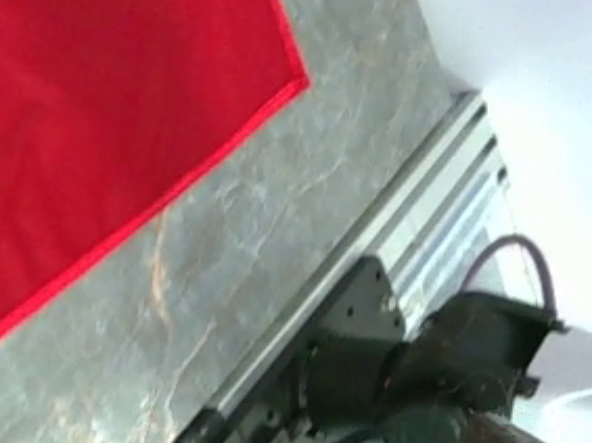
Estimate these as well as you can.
distance from camera to pixel (149, 214) (cm): 46.7
line length pixel (233, 362) to pixel (149, 214) (cm): 10.5
pixel (300, 429) / pixel (482, 347) distance (cm): 12.7
